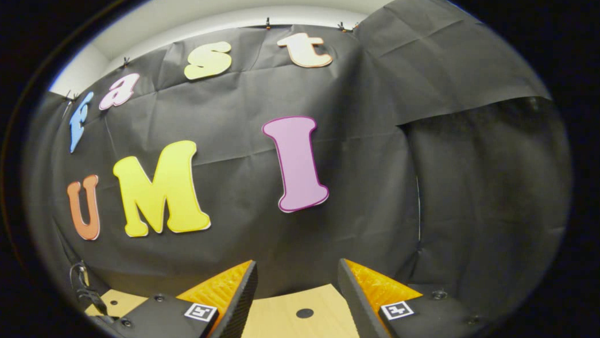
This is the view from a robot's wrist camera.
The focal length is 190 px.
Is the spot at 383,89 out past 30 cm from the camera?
yes
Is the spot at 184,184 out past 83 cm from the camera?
no
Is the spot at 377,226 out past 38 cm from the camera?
yes
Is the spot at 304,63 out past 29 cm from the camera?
yes
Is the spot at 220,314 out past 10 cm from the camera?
no
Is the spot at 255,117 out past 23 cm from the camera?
yes
